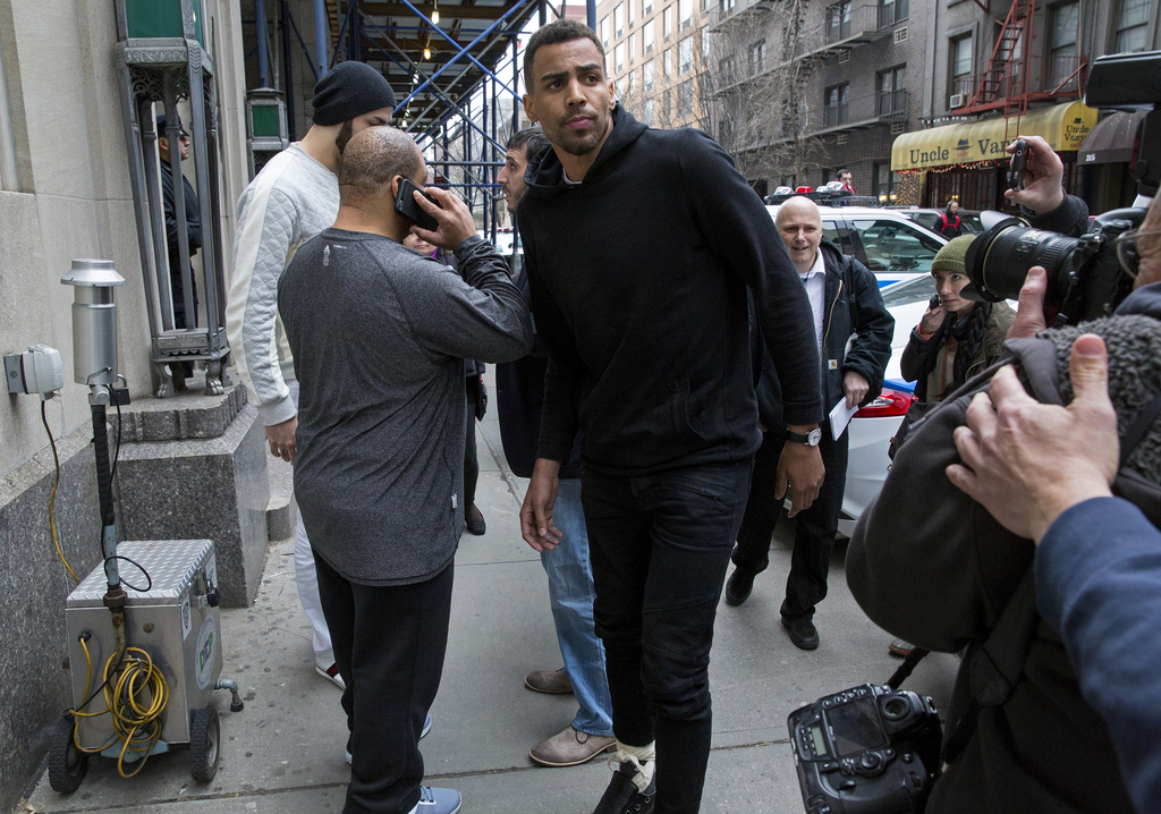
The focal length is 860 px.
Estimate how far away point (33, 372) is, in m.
2.697
